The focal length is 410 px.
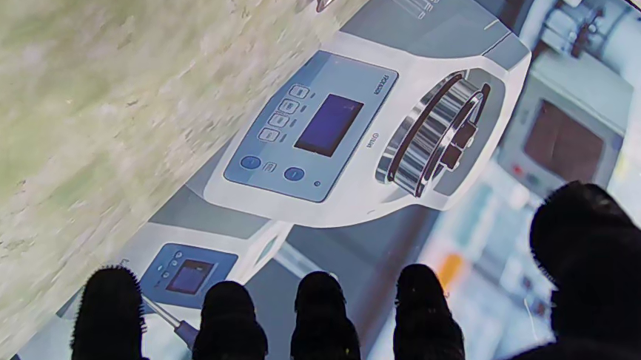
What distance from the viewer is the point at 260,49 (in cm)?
44.5

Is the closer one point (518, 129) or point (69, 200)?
point (69, 200)

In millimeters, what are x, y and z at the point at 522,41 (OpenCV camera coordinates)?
(478, -327, 935)

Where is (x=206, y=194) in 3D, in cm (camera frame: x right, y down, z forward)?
(-17.2, 2.1, 61.5)

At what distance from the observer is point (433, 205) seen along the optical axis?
27.25 inches

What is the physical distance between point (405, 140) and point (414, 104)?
0.087m

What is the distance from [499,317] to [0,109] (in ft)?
2.239

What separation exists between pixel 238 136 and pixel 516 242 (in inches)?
20.22

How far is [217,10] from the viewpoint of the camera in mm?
304

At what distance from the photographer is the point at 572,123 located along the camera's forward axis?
87.1cm

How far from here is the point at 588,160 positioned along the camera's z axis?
842 millimetres

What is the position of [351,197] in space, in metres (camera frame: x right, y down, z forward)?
(0.052, 0.029, 0.662)

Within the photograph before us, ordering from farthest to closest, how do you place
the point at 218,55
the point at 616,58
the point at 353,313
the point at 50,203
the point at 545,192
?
the point at 616,58 → the point at 545,192 → the point at 353,313 → the point at 218,55 → the point at 50,203

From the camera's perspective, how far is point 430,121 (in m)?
0.762

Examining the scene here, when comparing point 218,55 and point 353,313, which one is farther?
point 353,313

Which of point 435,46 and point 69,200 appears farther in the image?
point 435,46

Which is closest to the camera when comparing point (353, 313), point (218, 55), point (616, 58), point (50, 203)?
point (50, 203)

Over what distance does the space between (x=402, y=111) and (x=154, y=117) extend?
513 millimetres

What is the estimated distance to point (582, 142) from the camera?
0.857 m

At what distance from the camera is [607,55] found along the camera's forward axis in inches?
39.14

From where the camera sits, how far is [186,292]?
560 millimetres

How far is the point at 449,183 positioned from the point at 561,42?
55.7 cm

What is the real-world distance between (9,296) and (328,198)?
419 mm
